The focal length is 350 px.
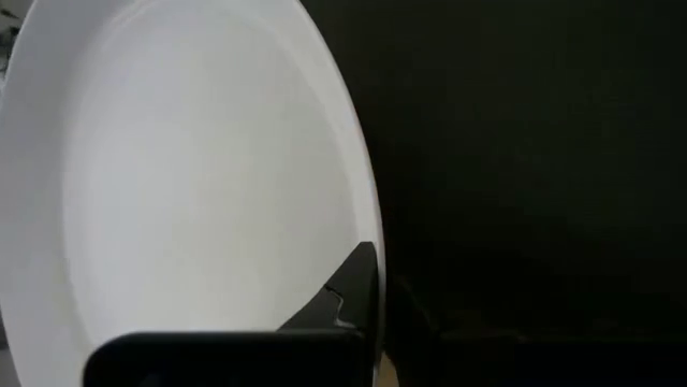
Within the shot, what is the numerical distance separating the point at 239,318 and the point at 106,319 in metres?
0.095

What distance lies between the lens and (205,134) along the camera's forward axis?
170mm

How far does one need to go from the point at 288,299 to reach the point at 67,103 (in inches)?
7.08

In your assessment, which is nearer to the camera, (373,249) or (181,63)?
(373,249)

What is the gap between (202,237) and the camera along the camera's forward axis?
0.171m

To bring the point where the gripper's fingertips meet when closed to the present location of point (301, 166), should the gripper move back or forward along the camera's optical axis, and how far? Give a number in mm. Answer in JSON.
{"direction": "forward", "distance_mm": 34}

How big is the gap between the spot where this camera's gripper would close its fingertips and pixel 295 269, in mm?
47

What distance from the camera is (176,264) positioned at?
0.586 ft

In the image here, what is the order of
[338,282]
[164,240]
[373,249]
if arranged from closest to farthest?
1. [338,282]
2. [373,249]
3. [164,240]

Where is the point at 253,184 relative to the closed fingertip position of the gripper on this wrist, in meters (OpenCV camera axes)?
(-0.052, -0.024, 0.047)

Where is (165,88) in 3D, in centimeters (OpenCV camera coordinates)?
(-9.4, -5.6, 18.0)

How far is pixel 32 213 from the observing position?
0.198 metres

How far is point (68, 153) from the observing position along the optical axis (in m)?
0.209

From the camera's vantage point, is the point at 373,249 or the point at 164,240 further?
the point at 164,240

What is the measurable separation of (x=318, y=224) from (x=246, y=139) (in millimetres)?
55

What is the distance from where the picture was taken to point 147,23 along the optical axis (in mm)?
176

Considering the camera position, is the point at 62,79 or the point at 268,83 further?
the point at 62,79

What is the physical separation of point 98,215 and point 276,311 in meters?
0.134

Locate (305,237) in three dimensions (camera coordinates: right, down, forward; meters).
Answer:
(-0.017, 0.016, 0.141)

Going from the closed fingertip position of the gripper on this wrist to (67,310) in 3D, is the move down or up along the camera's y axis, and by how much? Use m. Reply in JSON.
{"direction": "down", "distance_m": 0.046}

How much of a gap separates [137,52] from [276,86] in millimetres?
94

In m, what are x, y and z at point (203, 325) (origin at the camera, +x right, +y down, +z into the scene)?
(-0.069, 0.062, 0.167)

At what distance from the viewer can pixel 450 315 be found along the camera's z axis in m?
0.063

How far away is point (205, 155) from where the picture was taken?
0.171 m

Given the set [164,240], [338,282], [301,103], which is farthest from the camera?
[164,240]

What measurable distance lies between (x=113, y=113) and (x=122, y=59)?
30 mm

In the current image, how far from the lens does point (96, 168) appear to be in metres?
0.203
